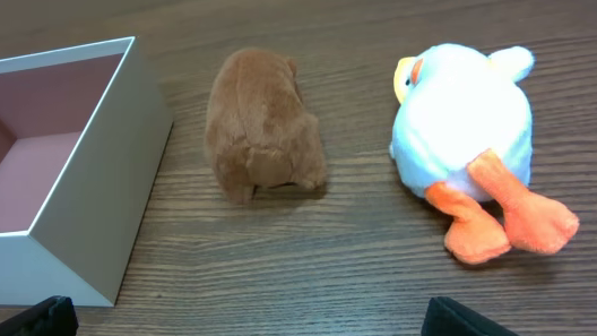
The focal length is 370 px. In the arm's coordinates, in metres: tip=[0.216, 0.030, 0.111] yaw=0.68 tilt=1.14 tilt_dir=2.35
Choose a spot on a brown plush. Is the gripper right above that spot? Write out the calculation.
Brown plush: pixel (261, 122)
Spot straight below the gripper: below the picture
Error right in the picture ≈ -0.002 m
Error up in the picture ≈ 0.144 m
Picture right, in the arm's axes = (cos(yaw), sin(yaw)) = (cos(0.68), sin(0.68)) = (0.778, 0.629)
Picture up, in the arm's axes = (-sin(yaw), cos(yaw)) = (-0.629, 0.778)
Move = error right * picture right + error up * picture up = -0.002 * (0.778, 0.629) + 0.144 * (-0.629, 0.778) = (-0.092, 0.111) m
New position = tip + move = (0.216, 0.030) + (-0.092, 0.111) = (0.124, 0.141) m
Length of the move = sqrt((-0.092)^2 + 0.111^2) = 0.144 m
Lined up (within 0.02 m)? 0.144 >= 0.02, so no
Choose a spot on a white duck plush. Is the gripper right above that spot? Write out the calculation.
White duck plush: pixel (468, 130)
Spot straight below the gripper: below the picture
Error right in the picture ≈ 0.116 m
Error up in the picture ≈ 0.124 m
Picture right, in the arm's axes = (cos(yaw), sin(yaw)) = (cos(0.68), sin(0.68)) = (0.778, 0.629)
Picture up, in the arm's axes = (-sin(yaw), cos(yaw)) = (-0.629, 0.778)
Move = error right * picture right + error up * picture up = 0.116 * (0.778, 0.629) + 0.124 * (-0.629, 0.778) = (0.012, 0.169) m
New position = tip + move = (0.216, 0.030) + (0.012, 0.169) = (0.228, 0.199) m
Length of the move = sqrt(0.012^2 + 0.169^2) = 0.169 m
Lined up (within 0.02 m)? 0.169 >= 0.02, so no
